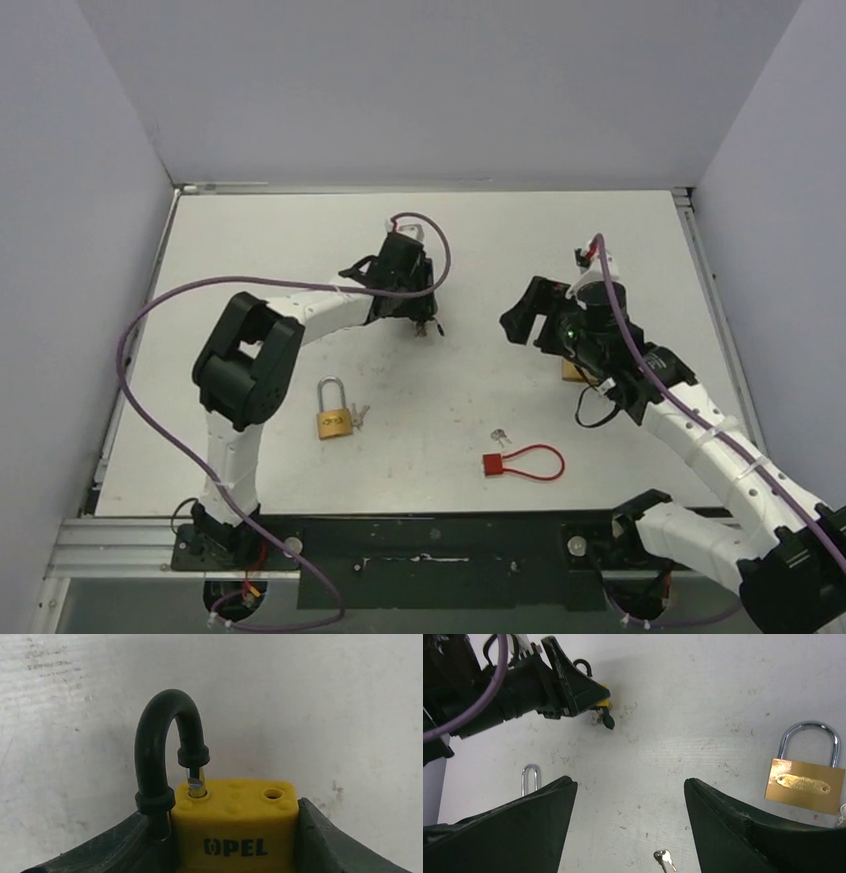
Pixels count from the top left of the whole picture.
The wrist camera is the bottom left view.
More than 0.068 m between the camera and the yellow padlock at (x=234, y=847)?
Yes.

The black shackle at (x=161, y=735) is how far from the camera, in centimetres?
10.0 cm.

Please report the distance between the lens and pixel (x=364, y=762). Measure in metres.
0.184 m.

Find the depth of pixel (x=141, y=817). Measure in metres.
0.116 m.

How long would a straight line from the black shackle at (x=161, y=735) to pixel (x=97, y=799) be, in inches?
2.9 in.

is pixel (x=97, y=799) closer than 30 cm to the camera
Yes.

